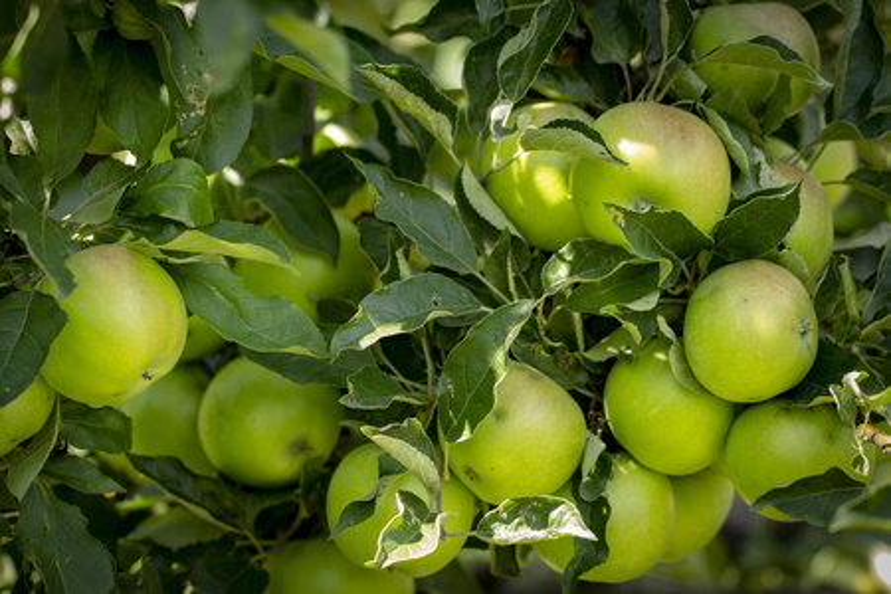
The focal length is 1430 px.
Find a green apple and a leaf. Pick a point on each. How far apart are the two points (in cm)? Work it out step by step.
Green apple: at (652, 169), depth ≈ 66.5 cm
Leaf: at (244, 311), depth ≈ 65.4 cm
Difference in the image plane ≈ 19.9 cm
Depth difference = 66.5 - 65.4 = 1.1 cm
Distance = sqrt(difference in the image plane^2 + depth difference^2) = sqrt(19.9^2 + 1.1^2) = 19.9 cm
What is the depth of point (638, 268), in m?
0.679
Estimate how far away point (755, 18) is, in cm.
73.7
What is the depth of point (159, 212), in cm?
64.2
